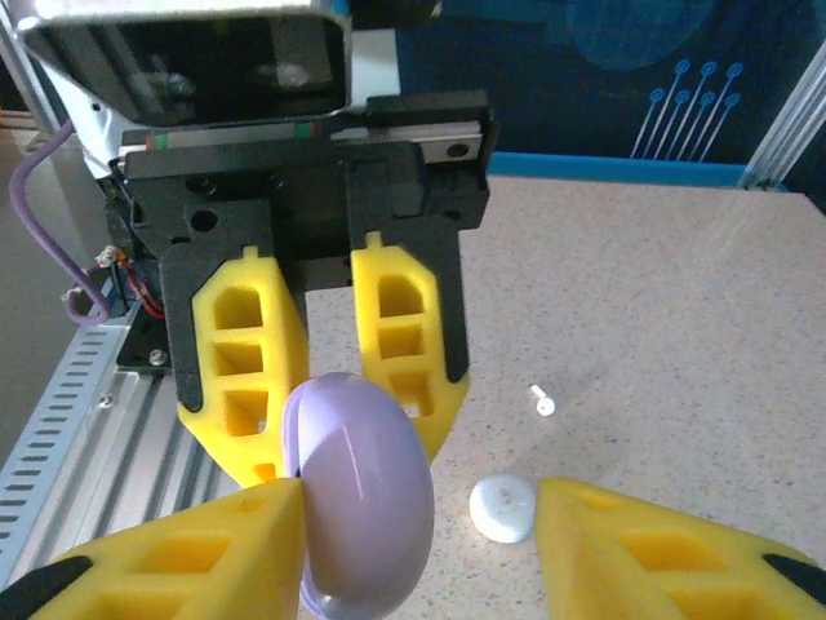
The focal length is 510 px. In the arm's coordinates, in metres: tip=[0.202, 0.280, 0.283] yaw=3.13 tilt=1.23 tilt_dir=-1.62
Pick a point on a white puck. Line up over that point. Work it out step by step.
White puck: at (502, 506)
Spot straight below the gripper: (422, 503)
Error right in the image ~ 0.086 m
Error up in the image ~ 0.108 m
Image right, in the arm's axes = (cos(yaw), sin(yaw)) = (cos(3.13), sin(3.13)) = (-1.000, 0.012)
Image up, in the arm's axes = (-sin(yaw), cos(yaw)) = (-0.012, -1.000)
Move = error right * image right + error up * image up = 0.086 * (-1.000, 0.012) + 0.108 * (-0.012, -1.000) = (-0.087, -0.107) m
Target = tip + move = (0.202, 0.280) + (-0.087, -0.107) = (0.115, 0.173) m
Distance to move = sqrt((-0.087)**2 + (-0.107)**2) = 0.138 m
Lined up before the move (within 0.02 m)? 0.138 >= 0.02, so no
